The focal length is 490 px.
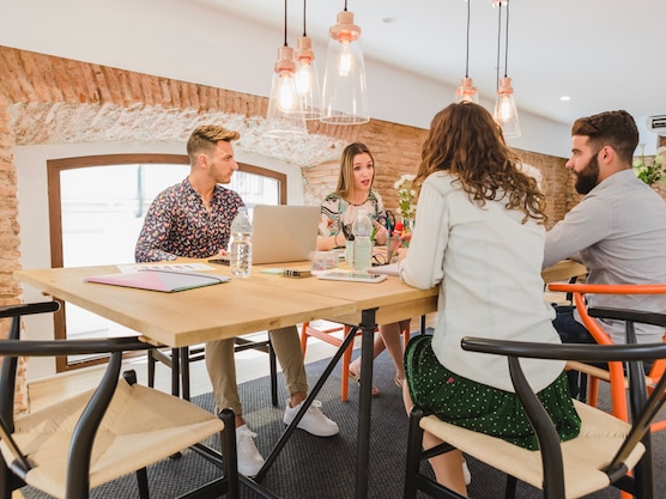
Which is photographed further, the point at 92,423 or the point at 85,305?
the point at 85,305

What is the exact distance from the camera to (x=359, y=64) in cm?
195

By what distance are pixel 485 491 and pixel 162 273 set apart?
55.2 inches

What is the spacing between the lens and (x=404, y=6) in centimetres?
332

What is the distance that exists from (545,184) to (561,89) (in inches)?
105

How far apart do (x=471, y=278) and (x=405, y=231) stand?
4.04 ft

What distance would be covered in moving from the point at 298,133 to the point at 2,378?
145 cm

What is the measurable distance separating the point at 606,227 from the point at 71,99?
2804mm

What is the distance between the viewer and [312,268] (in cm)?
180

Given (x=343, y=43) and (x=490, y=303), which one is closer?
(x=490, y=303)

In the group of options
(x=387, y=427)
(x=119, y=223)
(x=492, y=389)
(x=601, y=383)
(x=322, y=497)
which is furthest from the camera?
(x=119, y=223)

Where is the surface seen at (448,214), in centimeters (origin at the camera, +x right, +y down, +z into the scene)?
(30, -9, 130)

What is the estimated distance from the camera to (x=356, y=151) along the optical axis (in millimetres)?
3044

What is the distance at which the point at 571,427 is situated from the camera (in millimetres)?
1151

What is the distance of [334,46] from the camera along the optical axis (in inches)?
75.5

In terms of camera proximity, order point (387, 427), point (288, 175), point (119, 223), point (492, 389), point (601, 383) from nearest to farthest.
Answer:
point (492, 389) → point (387, 427) → point (601, 383) → point (119, 223) → point (288, 175)

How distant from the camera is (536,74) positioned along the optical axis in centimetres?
501

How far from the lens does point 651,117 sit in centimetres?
711

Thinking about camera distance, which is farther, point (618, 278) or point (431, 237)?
point (618, 278)

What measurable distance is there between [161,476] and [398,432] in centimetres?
105

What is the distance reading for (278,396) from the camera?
2.69m

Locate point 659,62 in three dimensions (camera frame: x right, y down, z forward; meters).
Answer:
(3.06, -1.75, 4.62)

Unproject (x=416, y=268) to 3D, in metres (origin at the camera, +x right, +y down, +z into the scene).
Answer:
(0.23, 0.05, 1.35)
